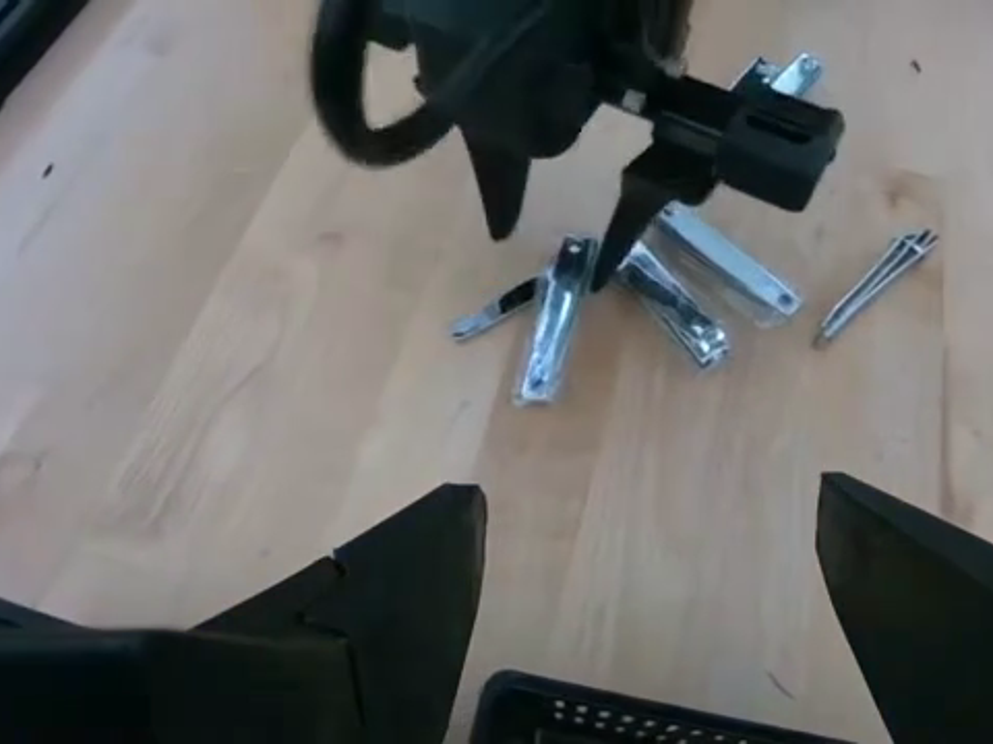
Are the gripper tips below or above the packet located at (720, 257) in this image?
In the image, the gripper tips are below the packet located at (720, 257).

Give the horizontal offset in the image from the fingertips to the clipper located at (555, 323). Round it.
Taken left-right from the claw, the clipper located at (555, 323) is located 1 inch left.

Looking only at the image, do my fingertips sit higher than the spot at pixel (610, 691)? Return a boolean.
True.

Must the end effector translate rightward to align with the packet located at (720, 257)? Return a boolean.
true

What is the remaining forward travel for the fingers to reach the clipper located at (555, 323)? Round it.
In the pointing direction, the distance still to close between the jaws and the clipper located at (555, 323) is 7 inches.

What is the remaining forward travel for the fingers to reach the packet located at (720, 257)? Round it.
Depth-wise, along the approach, the packet located at (720, 257) lies in front of the fingers by 8 inches.

